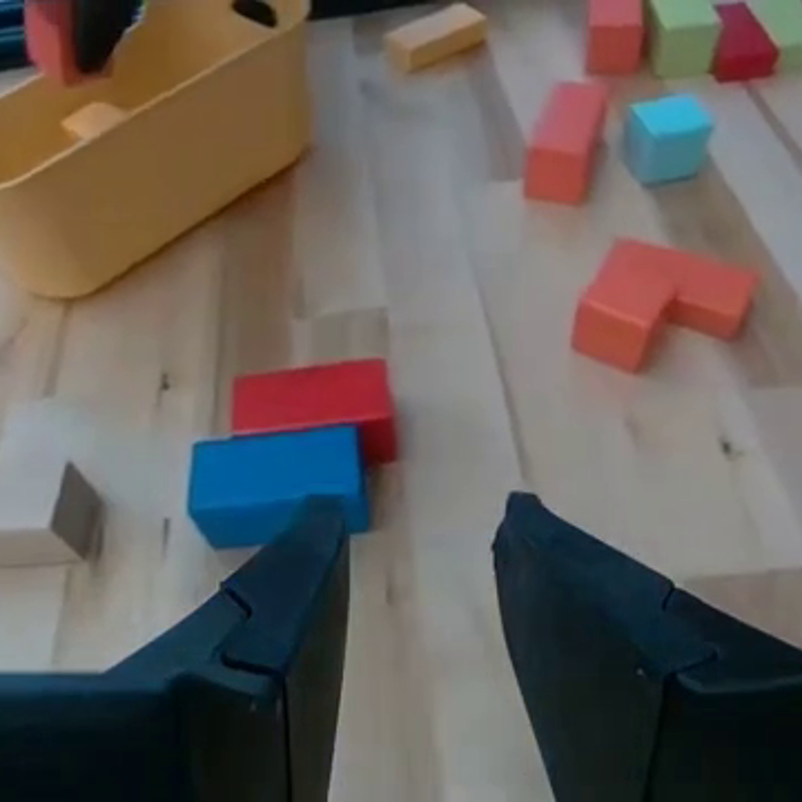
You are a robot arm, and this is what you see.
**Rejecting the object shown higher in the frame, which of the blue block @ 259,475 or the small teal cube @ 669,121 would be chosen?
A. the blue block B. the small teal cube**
A

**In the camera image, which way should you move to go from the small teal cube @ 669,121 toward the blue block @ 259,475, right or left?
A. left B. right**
A

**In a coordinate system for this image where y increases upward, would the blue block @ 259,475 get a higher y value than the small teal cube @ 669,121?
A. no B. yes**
A

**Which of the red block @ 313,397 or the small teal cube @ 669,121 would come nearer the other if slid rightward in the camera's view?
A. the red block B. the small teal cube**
A

